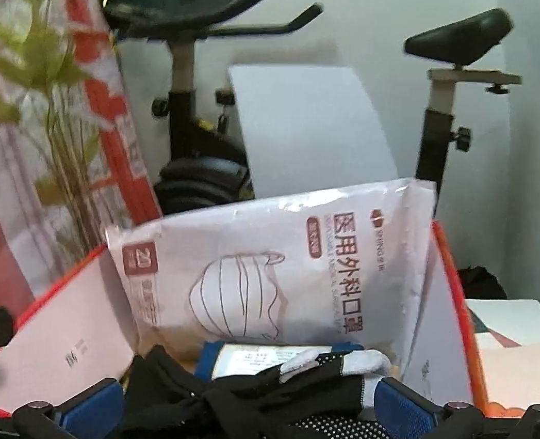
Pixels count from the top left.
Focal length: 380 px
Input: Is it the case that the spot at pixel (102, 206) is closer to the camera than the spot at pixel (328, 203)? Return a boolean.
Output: false
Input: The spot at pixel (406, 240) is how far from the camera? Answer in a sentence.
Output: In camera coordinates, the spot at pixel (406, 240) has a depth of 26.9 centimeters.
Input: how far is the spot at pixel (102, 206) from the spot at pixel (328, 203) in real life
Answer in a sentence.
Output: In the real scene, the spot at pixel (328, 203) and the spot at pixel (102, 206) are separated by 57.8 centimeters, point to point.
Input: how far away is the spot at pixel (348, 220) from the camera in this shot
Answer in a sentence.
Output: Looking through the camera, the spot at pixel (348, 220) is about 28.1 centimeters away.
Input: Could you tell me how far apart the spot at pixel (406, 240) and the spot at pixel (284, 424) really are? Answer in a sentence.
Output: The distance of the spot at pixel (406, 240) from the spot at pixel (284, 424) is about 15.3 centimeters.
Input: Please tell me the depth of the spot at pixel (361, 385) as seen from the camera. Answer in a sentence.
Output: The spot at pixel (361, 385) has a depth from the camera of 20.6 centimeters.
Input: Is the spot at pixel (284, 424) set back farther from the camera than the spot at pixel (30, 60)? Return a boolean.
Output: false
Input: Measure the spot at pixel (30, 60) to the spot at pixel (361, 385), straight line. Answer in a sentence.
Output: The estimated distance from the spot at pixel (361, 385) to the spot at pixel (30, 60) is 70.9 centimeters.
